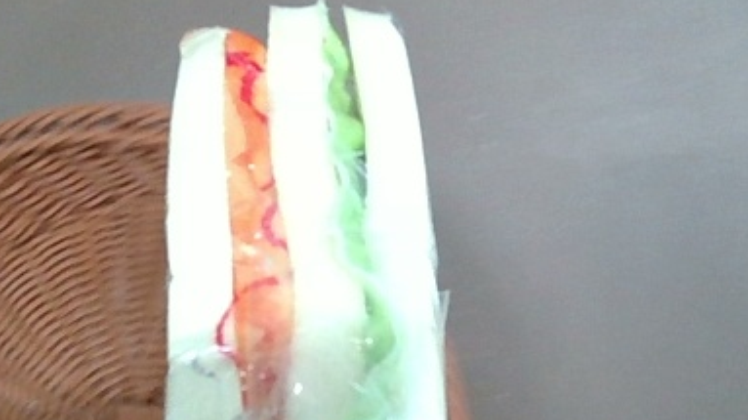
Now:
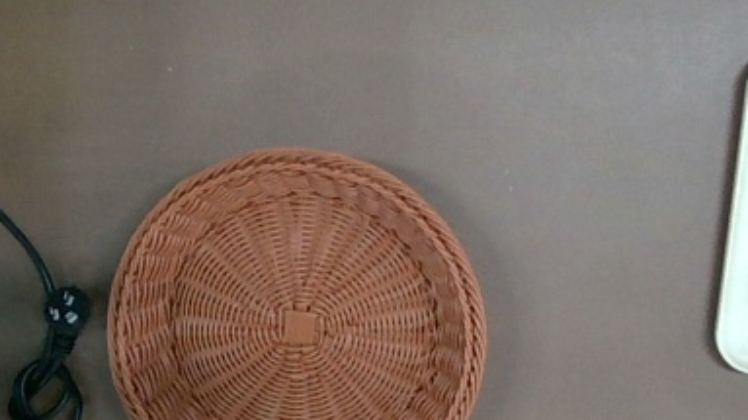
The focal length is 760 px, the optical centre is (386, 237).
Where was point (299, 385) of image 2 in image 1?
out of view
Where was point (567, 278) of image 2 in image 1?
[610, 294]
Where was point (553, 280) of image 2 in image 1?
[585, 300]
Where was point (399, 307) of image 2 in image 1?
hidden
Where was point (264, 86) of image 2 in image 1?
[56, 34]
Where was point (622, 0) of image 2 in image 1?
out of view
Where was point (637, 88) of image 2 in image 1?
out of view
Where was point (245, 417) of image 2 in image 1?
out of view
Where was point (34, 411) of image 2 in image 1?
out of view
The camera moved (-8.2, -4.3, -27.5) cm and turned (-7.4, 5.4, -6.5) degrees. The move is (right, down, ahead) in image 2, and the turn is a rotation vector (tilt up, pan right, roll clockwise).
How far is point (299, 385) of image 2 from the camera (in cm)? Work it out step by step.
Match in image 1: out of view, so can't triangulate
Depth by eye ≈ 62.7 cm
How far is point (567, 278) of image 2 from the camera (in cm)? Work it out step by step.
Match in image 1: (610, 294)
Lens distortion: small
With the camera's turn undone = (610, 294) rotated by (7.4, -5.4, 6.5) degrees = (531, 216)
Disparity in y = 216 - 278 = -62 px
Pixels from centre = 216 - 237 = -21 px
Depth = (focal length * move down - pixels from centre * move ahead) / disparity = (760 * (-4.3) - (-21) * (-27.5)) / (-62) = (-3268 - 577.5) / (-62) = -3845.5 / (-62) = 62.0 cm
